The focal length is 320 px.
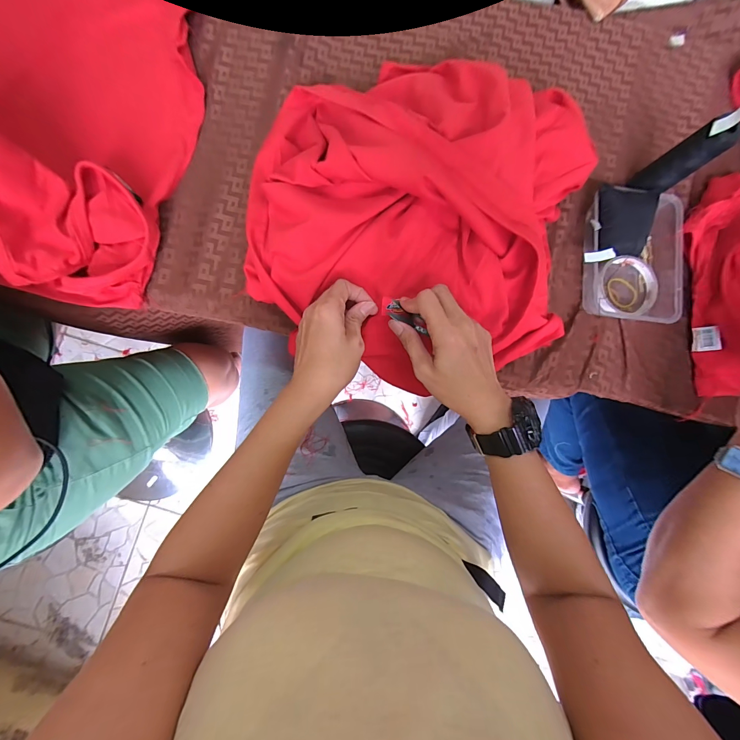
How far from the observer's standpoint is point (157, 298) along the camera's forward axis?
0.394m

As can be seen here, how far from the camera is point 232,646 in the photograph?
0.721ft

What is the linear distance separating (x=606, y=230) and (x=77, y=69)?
710 millimetres

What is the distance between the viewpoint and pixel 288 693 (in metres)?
0.192

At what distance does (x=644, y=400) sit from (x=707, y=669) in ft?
0.961

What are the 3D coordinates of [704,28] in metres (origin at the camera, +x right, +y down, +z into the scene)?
(0.514, -0.525, 0.495)

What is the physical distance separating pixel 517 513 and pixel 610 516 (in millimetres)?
399

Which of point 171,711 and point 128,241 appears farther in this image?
point 128,241

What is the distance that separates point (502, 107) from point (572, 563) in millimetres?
468

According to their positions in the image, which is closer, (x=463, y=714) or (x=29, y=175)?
(x=463, y=714)

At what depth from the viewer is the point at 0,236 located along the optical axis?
1.056ft

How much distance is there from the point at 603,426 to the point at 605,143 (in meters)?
0.464

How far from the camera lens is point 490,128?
1.140 feet

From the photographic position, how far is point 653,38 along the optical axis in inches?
18.50

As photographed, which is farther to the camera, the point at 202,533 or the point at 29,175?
the point at 29,175

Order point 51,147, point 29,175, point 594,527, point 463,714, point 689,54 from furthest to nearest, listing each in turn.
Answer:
point 594,527, point 689,54, point 51,147, point 29,175, point 463,714

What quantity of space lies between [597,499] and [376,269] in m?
0.601

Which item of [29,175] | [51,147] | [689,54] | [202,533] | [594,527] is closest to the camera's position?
[202,533]

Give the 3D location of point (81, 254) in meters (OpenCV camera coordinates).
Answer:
(-0.322, -0.129, 0.359)

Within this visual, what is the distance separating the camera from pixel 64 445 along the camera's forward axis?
462 millimetres

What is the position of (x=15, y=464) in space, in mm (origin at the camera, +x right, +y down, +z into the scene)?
(-338, 90, 307)

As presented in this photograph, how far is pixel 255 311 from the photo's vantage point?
40.2 cm

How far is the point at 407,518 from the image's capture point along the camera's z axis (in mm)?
399
